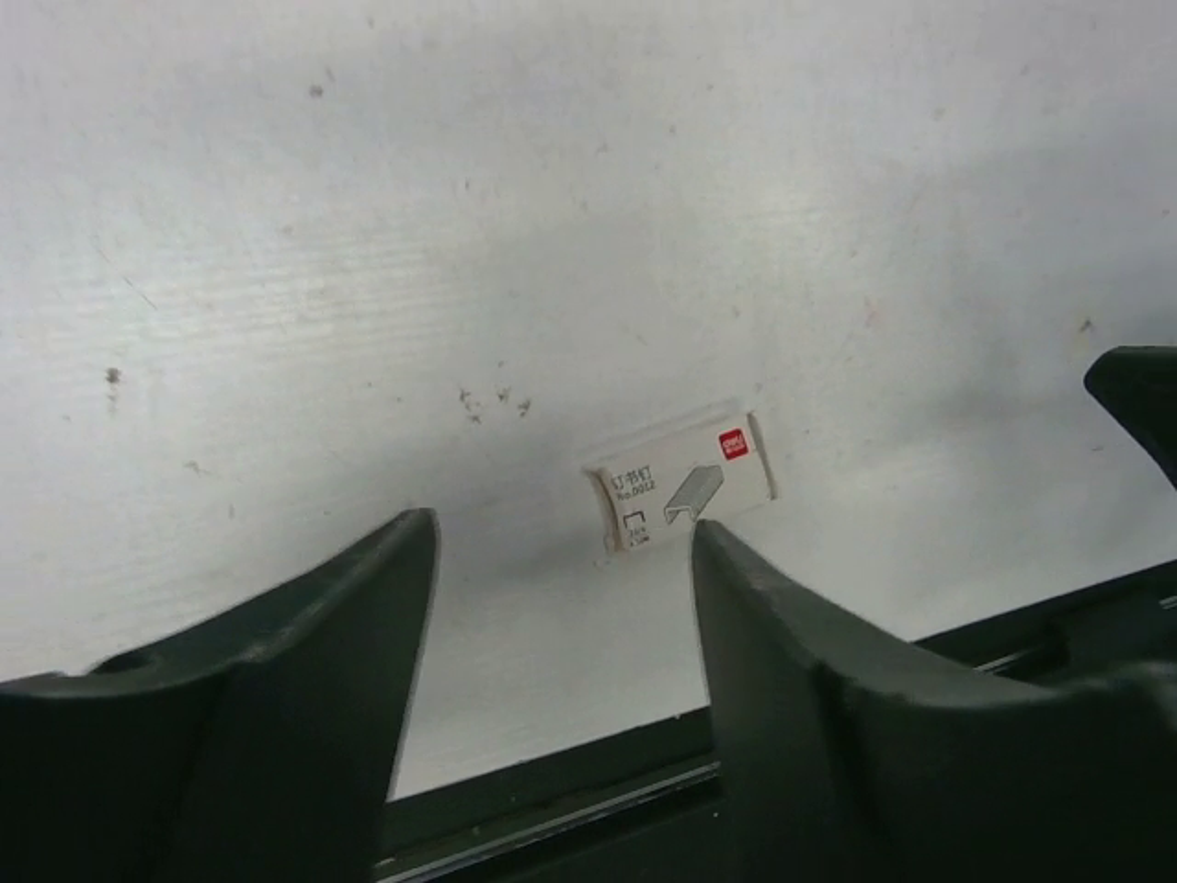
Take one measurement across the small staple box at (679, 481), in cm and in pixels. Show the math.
Actual size ≈ 5.7 cm
Opposite edges: (607, 505), (761, 456)
Size in the image = √((761 - 607)² + (505 - 456)²) = 162 px
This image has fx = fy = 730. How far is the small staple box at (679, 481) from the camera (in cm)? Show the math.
Distance = focal length × actual size / size in the image = 730 × 5.7 / 162 = 25.7 cm
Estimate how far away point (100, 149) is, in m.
0.190
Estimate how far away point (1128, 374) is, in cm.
17.8
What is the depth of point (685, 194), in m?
0.236
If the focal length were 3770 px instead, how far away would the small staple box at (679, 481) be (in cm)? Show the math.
Distance = focal length × actual size / size in the image = 3770 × 5.7 / 162 = 132.6 cm
